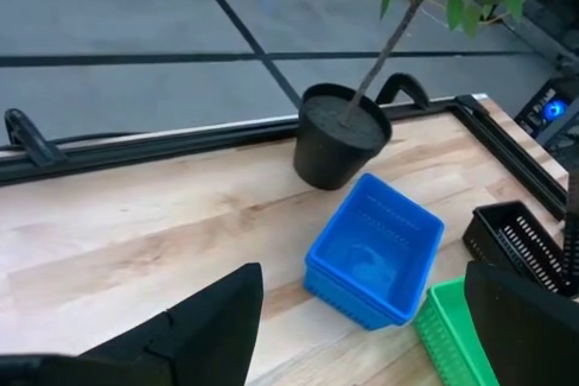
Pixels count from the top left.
Question: Robot, how far forward along the gripper's axis is the blue basket at <368, 261> from your fingertips, in inches? No need to be exact. Tell me briefly.
Answer: About 12 inches.

